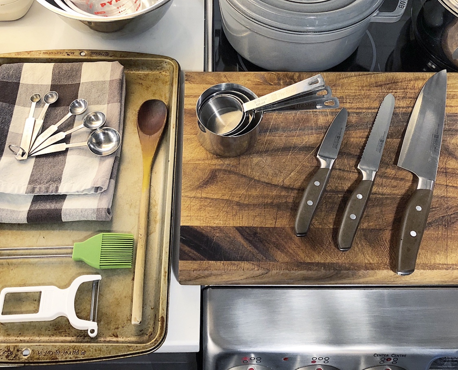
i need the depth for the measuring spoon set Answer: About 0.713 meters.
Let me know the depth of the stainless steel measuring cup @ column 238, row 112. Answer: About 0.704 meters.
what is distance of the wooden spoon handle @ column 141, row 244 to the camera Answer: About 0.658 meters.
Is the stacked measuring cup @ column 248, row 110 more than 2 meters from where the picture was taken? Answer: Nope.
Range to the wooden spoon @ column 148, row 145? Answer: About 0.724 meters.
